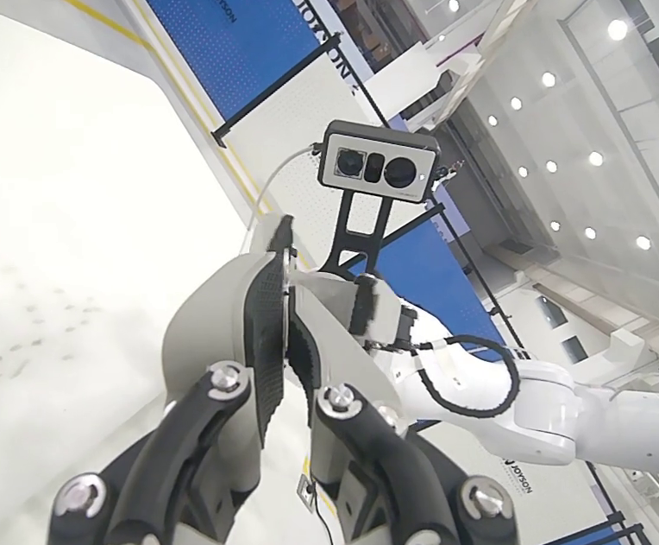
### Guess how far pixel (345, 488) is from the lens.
3.3 in

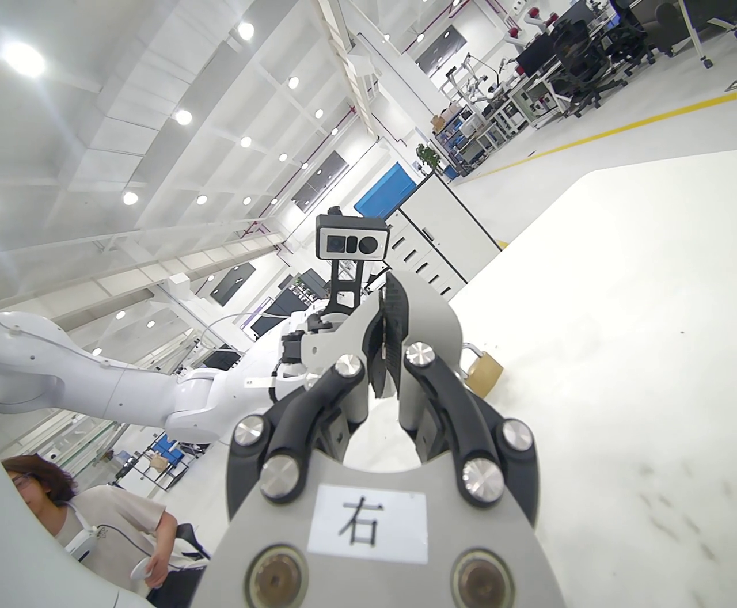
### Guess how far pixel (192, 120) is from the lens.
121.5 in

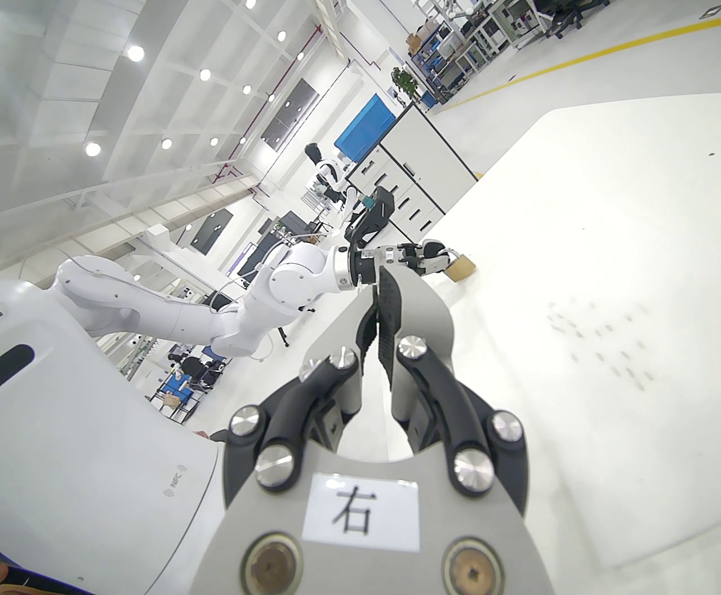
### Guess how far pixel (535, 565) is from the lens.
1.7 in

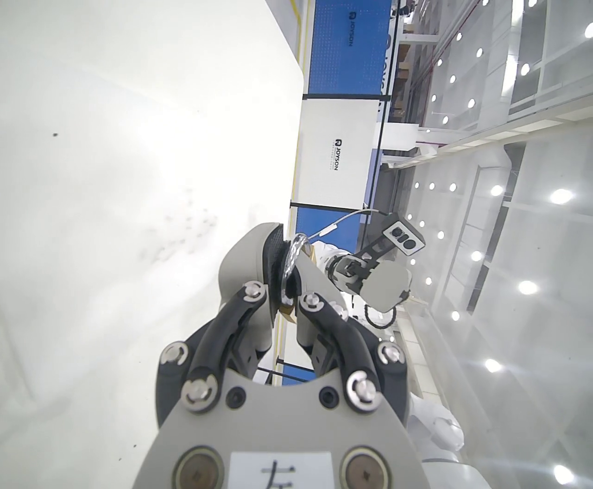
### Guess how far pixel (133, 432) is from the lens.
8.4 in

